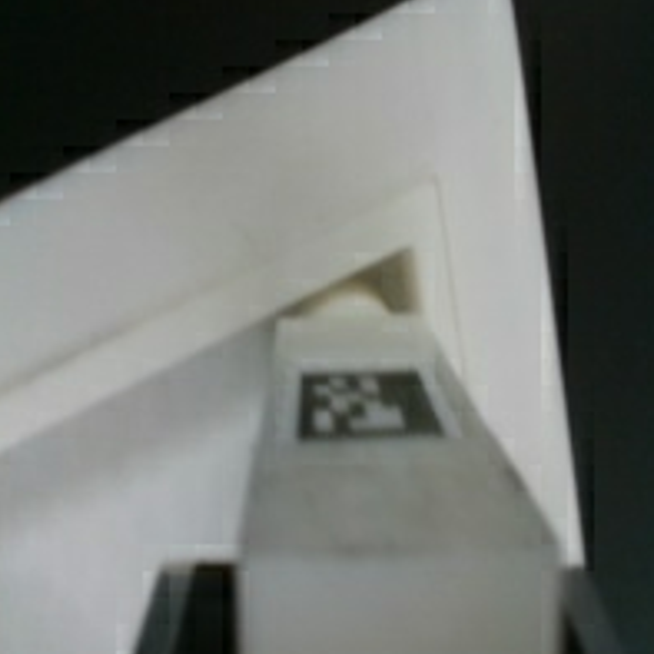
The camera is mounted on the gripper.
Q1. Say the depth of the spot at pixel x=71, y=635. [cm]
A1. 15

Q2. Quick check: how far is the spot at pixel x=121, y=383 from the spot at pixel x=24, y=539 (cm)?
A2. 5

Q3. I wonder if the spot at pixel x=121, y=383 is further away from the camera than the spot at pixel x=24, y=539.
A3. no

Q4. Tell me by how much the spot at pixel x=585, y=234 is farther from the camera than the spot at pixel x=522, y=267. [cm]
A4. 3

Q5. Tell me if the spot at pixel x=270, y=300 is farther away than the spot at pixel x=34, y=552.
A5. no

Q6. Length of the straight line joining the spot at pixel x=585, y=234 and the spot at pixel x=270, y=300 (cm)?
A6. 9

